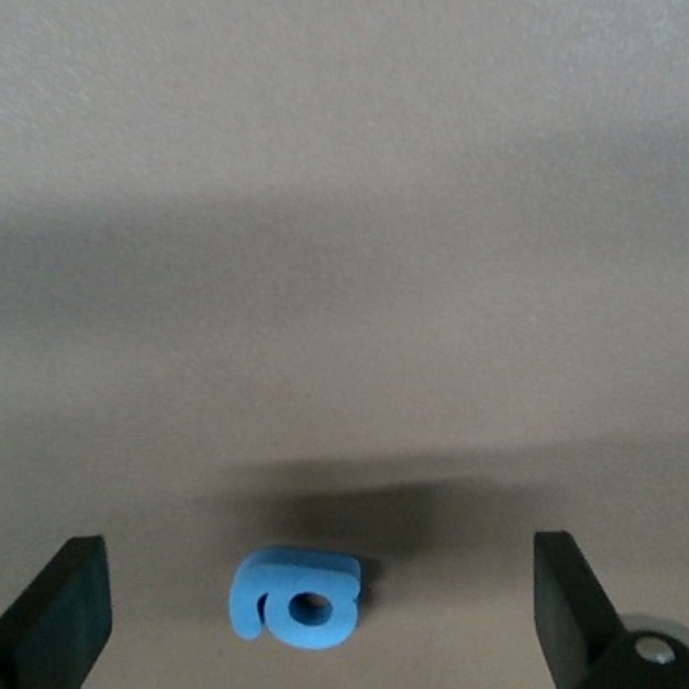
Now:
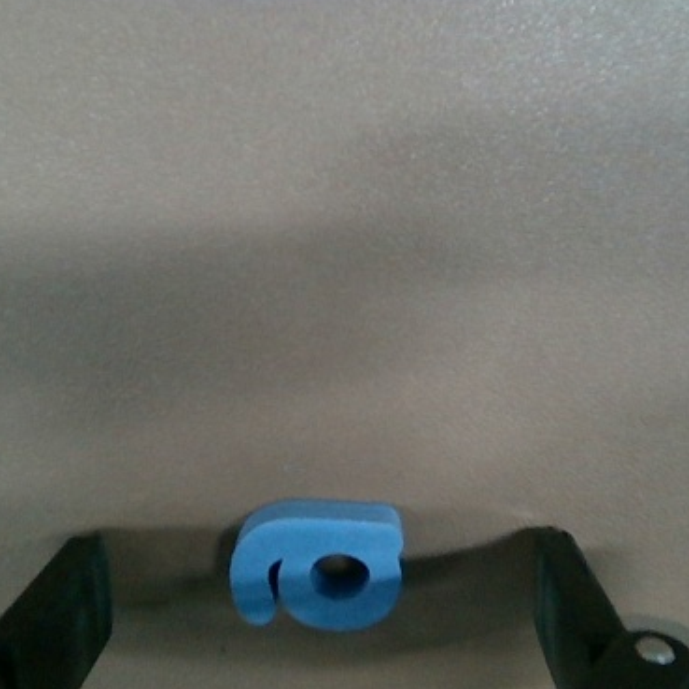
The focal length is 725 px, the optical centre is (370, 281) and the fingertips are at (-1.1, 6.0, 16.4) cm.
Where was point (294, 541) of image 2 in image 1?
[277, 581]
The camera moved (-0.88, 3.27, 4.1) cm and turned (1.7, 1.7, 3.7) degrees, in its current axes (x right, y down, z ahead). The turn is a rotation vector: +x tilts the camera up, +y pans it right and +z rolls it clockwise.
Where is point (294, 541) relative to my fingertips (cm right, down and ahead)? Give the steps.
Match in image 1: (277, 581)
Lens distortion: small
Corrected for the turn = (277, 581) rotated by (-1.7, -1.7, -3.7) degrees = (274, 614)
Disparity in y = 614 - 541 = 73 px
Pixels from centre = 614 - 281 = 333 px
Depth = (focal length * move down - pixels from centre * move ahead) / disparity = (725 * 3.27 - 333 * 4.1) / 73 = (2370.75 - 1365.3) / 73 = 1005.45 / 73 = 13.8 cm
Right of the camera = (x - centre x) * depth / focal length = (294 - 370) * 13.8 / 725 = -1.4 cm
Down from the camera = (y - centre y) * depth / focal length = (541 - 281) * 13.8 / 725 = 4.9 cm
From the fingertips = (right, down, depth) - fingertips = (-1.4, 4.9, 13.8) - (-1.1, 6.0, 16.4) = (-0.3, -1.1, -2.6) cm
Between the fingers? maybe
